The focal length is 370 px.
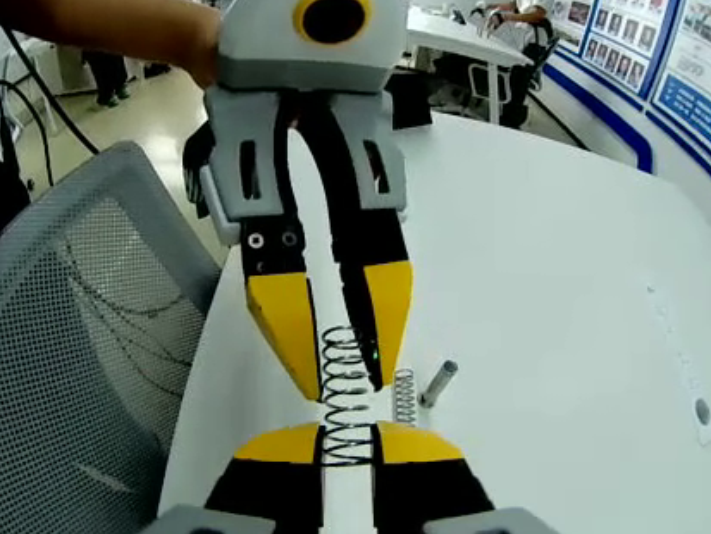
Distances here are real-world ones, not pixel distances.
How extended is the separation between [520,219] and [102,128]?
2.904m

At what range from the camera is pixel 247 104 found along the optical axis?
13.5 centimetres

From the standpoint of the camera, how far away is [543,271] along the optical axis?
0.416 meters

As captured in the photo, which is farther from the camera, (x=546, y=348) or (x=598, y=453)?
(x=546, y=348)

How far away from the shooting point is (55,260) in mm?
197

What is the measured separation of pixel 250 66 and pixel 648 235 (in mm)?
737

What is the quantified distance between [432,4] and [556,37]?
80.86 inches

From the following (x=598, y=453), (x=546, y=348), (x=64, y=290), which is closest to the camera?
(x=64, y=290)

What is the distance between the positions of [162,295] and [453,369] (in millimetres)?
256

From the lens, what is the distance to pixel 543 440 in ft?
0.868

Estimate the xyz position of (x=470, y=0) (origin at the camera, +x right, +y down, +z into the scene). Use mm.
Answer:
(1386, -3133, 3305)

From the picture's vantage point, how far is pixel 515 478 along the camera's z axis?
239 mm

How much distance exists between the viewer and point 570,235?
1.588ft

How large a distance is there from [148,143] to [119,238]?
225.8cm

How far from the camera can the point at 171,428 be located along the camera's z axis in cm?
27.3

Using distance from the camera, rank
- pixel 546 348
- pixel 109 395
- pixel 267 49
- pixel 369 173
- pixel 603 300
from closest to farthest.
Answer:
pixel 267 49
pixel 369 173
pixel 109 395
pixel 546 348
pixel 603 300

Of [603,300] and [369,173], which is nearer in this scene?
[369,173]

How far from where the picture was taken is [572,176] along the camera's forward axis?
634mm

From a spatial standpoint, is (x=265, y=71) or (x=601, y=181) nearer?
(x=265, y=71)

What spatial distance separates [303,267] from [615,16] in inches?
144.10

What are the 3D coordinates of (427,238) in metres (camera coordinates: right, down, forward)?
(0.087, -0.034, 0.429)

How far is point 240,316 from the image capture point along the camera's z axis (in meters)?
0.319

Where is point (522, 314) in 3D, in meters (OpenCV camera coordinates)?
(0.181, 0.052, 0.363)
